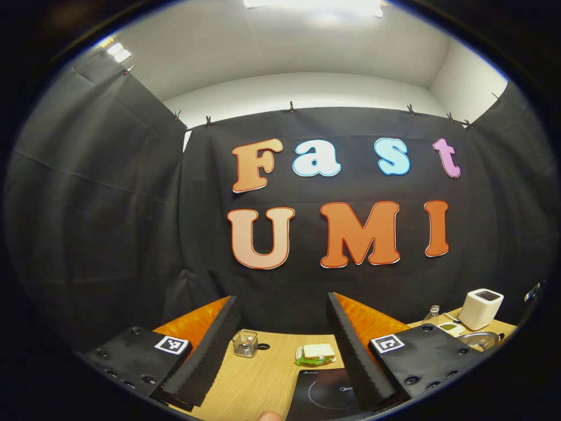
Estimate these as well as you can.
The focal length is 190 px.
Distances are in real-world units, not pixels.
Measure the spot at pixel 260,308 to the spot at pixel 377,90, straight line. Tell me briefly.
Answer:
Close to 297.3 centimeters.
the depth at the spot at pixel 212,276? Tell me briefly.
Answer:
88.1 centimeters from the camera.
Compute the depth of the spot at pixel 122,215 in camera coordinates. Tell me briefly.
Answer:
Depth: 55.4 centimeters.
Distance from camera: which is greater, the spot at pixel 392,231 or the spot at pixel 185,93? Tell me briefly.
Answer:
The spot at pixel 185,93 is deeper.
